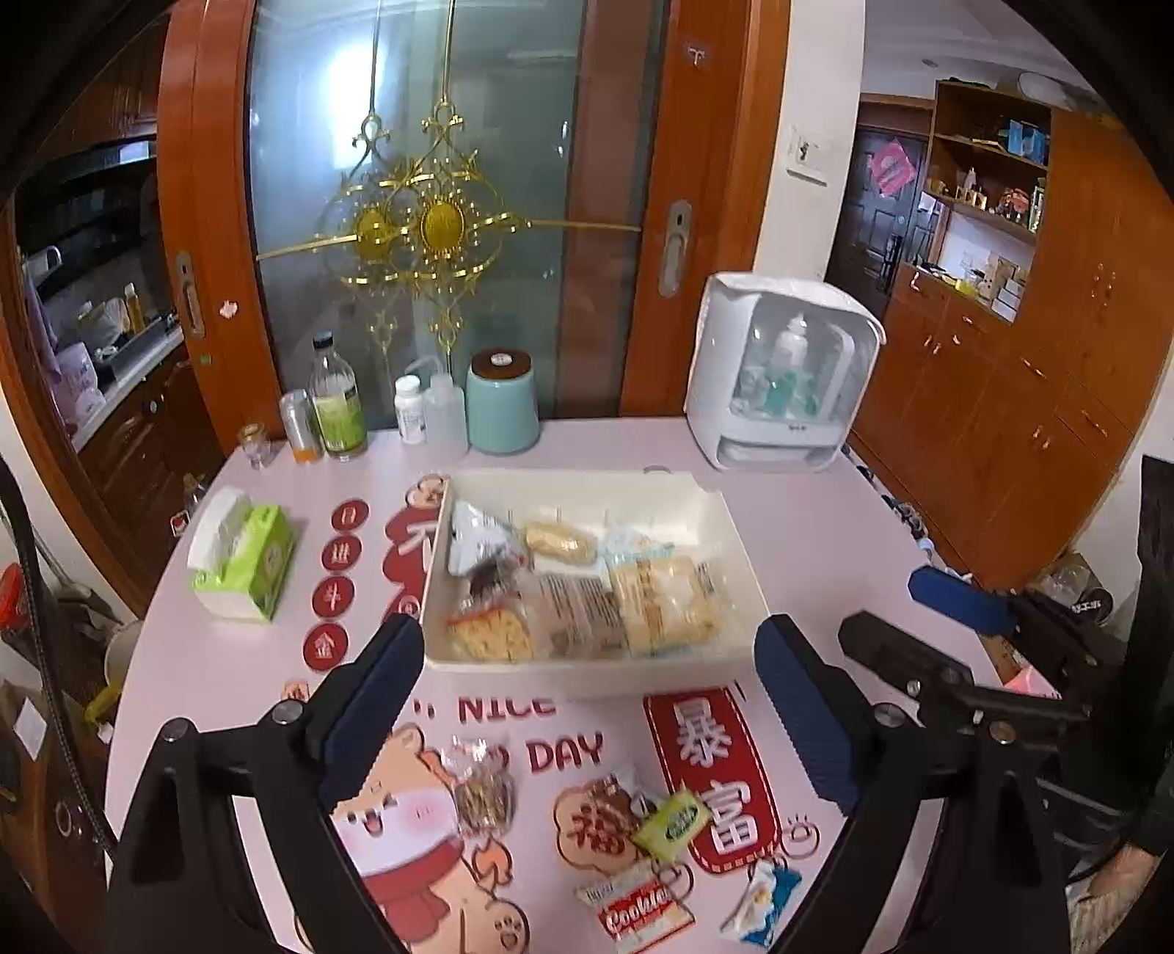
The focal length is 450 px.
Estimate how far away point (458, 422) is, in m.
0.632
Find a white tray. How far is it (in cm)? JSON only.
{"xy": [587, 486], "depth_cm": 53.1}
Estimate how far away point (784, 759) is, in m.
0.357
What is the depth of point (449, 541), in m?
0.460
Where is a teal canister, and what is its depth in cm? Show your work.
Location: (503, 405)
Edge pixels: (495, 347), (506, 455)
Size in the image = √((506 − 495)² + (455 − 347)²) = 109 px
Real size ≈ 16.2 cm
Distance from the camera = focal length × real size ÷ size in the image = 450 × 16.2 ÷ 109 = 66.9 cm
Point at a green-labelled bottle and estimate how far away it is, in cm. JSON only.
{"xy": [337, 397], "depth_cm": 56.7}
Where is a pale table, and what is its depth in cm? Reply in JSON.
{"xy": [844, 528], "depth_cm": 61.4}
